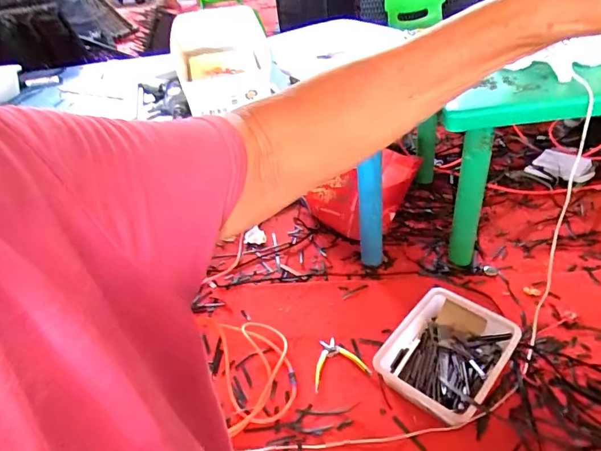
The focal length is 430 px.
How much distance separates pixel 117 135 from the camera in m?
0.234

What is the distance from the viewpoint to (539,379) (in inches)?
34.99

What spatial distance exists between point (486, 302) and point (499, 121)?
501mm

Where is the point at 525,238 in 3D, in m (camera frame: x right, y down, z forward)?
(0.667, 0.040, 1.281)

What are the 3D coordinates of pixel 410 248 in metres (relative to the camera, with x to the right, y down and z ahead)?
(0.324, 0.067, 1.272)

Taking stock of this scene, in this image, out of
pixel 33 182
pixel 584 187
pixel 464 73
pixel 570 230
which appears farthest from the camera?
pixel 584 187

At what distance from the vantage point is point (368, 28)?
1118mm

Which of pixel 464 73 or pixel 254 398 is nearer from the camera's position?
pixel 464 73

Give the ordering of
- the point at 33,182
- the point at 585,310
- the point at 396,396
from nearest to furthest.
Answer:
the point at 33,182, the point at 396,396, the point at 585,310

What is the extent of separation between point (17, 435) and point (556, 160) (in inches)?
67.27

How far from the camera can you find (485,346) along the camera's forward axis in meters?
0.943

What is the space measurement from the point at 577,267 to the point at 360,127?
3.633 ft

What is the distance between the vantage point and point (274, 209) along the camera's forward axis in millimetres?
345

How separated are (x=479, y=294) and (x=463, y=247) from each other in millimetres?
130

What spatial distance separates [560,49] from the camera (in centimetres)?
88.8

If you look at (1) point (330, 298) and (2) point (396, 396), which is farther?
(1) point (330, 298)

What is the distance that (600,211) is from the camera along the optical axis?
4.357 feet

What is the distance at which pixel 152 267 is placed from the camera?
255 millimetres

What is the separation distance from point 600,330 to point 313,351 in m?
0.659

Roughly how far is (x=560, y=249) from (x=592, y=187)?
379 millimetres

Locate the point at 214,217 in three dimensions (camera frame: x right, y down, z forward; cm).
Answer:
(-5.9, -0.5, 29.7)

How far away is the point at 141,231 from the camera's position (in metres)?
0.241

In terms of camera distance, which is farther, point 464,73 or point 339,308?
point 339,308
